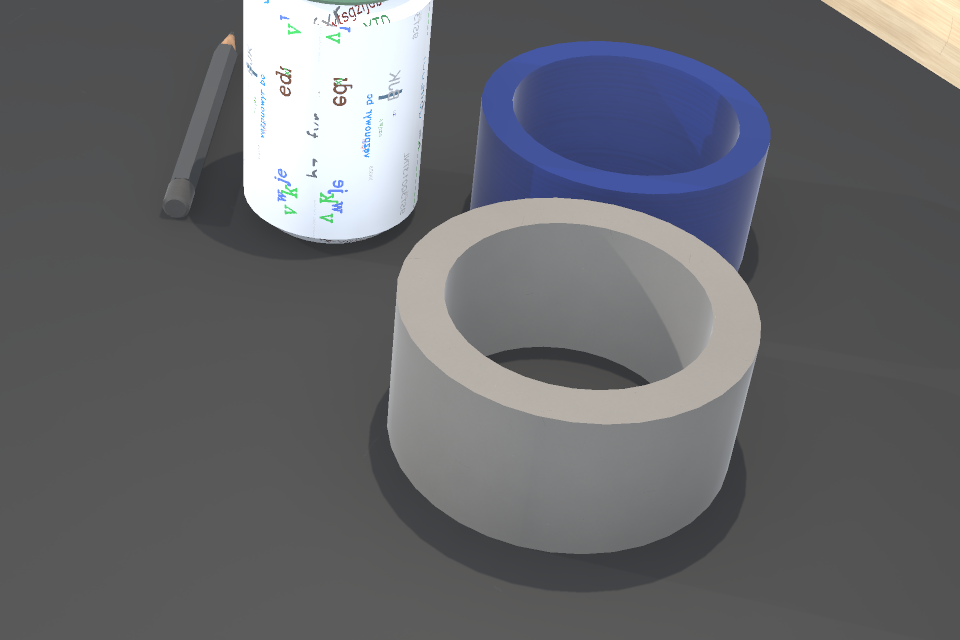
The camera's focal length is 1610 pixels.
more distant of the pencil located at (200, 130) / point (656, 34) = Point (656, 34).
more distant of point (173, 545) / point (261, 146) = Point (261, 146).
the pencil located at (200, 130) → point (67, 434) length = 15.4 cm.
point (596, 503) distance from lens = 43.1 cm.
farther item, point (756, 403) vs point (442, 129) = Point (442, 129).
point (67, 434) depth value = 46.1 cm.
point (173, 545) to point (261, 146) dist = 15.0 cm.
